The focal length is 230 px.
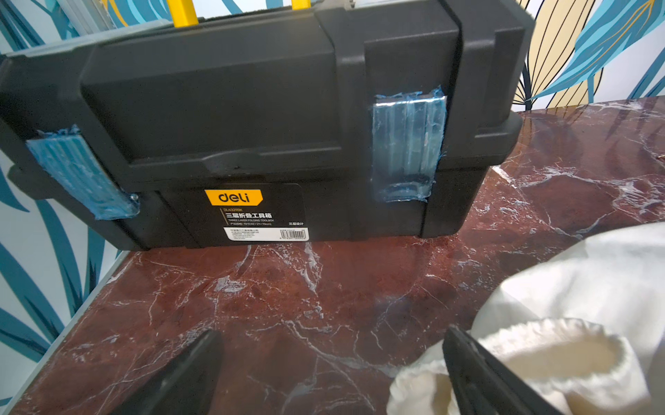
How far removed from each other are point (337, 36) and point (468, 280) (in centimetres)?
20.6

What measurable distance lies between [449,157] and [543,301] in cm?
9.8

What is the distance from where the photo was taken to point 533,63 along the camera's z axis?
380 millimetres

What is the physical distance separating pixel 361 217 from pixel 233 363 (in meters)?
0.150

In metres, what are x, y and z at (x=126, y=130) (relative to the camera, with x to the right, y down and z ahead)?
(-0.149, -0.052, 0.169)

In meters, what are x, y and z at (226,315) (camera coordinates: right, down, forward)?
(-0.093, 0.091, 0.207)

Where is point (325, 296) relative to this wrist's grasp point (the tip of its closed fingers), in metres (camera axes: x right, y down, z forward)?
(-0.006, 0.025, 0.114)

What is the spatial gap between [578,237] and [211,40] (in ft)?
1.134

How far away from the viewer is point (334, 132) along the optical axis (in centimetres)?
15.9

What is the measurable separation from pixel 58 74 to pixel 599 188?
0.502 metres

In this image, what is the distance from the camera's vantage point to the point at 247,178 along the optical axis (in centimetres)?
19.0

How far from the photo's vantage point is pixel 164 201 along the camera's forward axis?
0.210 m

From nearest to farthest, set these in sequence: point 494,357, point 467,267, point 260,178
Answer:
point 494,357
point 260,178
point 467,267

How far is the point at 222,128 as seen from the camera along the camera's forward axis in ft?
0.543

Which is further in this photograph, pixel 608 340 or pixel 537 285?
pixel 537 285

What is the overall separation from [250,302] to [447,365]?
0.172 metres

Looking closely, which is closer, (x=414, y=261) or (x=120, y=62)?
(x=120, y=62)

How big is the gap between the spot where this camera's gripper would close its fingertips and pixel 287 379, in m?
0.103

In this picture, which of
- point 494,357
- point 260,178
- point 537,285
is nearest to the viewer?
point 494,357

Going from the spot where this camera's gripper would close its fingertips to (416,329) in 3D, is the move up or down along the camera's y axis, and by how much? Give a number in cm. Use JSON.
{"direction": "down", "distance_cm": 4.0}

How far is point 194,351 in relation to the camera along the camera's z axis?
7.8 centimetres

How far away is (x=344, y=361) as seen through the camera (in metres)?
0.172

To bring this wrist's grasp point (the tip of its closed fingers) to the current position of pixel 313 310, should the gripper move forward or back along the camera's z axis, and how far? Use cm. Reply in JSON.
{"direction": "forward", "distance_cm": 10.6}

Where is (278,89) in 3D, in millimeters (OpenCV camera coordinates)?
(-34, -69, 148)

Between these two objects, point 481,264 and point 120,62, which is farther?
point 481,264

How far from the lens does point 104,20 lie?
0.323 m

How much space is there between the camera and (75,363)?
192mm
